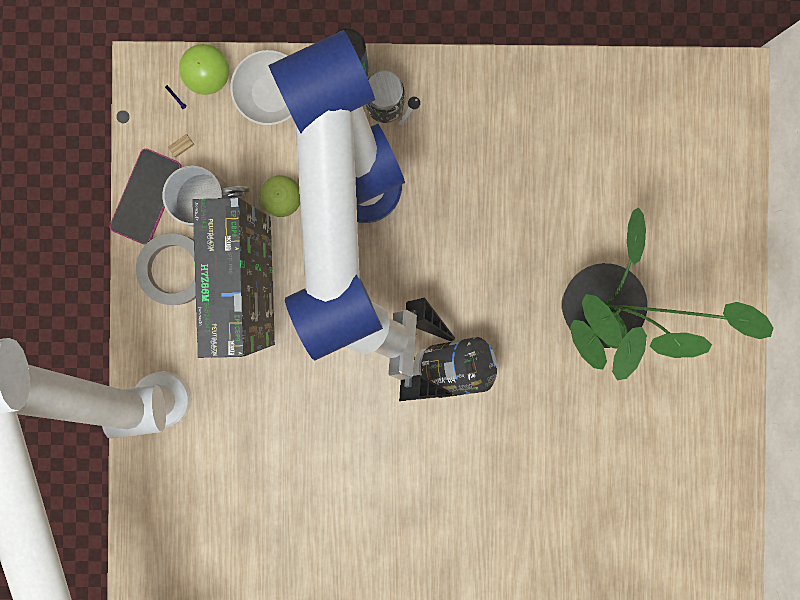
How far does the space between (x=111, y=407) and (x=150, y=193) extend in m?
0.433

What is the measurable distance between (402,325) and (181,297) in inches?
15.21

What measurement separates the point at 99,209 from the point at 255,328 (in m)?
1.231

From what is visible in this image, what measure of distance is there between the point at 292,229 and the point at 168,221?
197mm

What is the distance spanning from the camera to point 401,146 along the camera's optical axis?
1385 millimetres

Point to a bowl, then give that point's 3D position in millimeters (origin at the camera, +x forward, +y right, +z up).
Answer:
(259, 89), at (1381, -222, 333)

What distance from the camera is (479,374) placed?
1253 millimetres

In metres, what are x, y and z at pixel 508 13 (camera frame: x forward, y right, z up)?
(2.256, 0.280, 0.741)

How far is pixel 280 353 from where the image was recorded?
138.7 centimetres

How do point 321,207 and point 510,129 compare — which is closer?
point 321,207

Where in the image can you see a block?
[180, 145]

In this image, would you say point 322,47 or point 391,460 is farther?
point 391,460

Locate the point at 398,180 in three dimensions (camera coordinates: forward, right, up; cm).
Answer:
(116.6, -0.2, 16.0)

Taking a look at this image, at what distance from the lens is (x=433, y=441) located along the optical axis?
1.387 meters

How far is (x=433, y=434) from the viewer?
138.7cm

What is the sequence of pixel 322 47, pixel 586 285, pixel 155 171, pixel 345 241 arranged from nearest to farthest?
pixel 322 47 < pixel 345 241 < pixel 586 285 < pixel 155 171

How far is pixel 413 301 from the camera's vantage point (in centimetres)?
125.5

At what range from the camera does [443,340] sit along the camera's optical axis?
1386 millimetres

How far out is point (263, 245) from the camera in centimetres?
130.3
